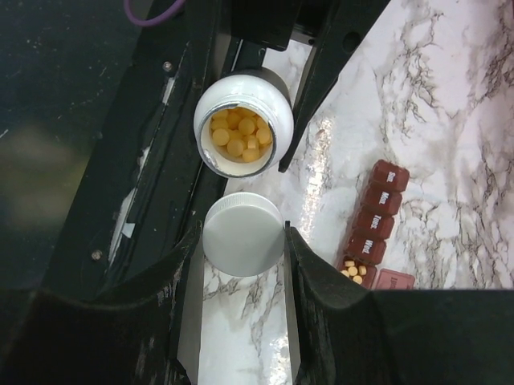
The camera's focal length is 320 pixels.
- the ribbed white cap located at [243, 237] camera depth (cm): 14.2
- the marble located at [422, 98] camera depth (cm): 40.0
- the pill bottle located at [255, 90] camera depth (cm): 14.5
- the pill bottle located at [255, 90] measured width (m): 0.047
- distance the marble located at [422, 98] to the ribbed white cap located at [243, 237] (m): 0.364
